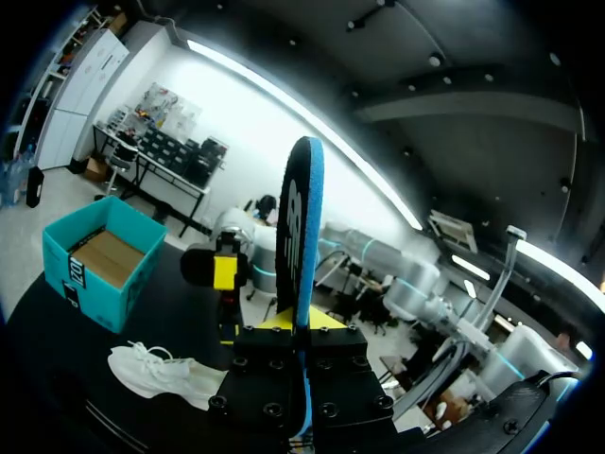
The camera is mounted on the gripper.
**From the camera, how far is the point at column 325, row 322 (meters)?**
0.096 m

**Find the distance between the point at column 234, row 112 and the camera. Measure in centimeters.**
256.9 cm

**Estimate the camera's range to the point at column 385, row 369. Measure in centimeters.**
235.4 cm

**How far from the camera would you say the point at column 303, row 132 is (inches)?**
120.4 in

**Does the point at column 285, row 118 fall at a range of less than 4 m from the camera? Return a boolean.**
true

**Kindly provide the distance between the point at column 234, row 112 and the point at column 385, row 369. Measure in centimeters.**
461.1 cm

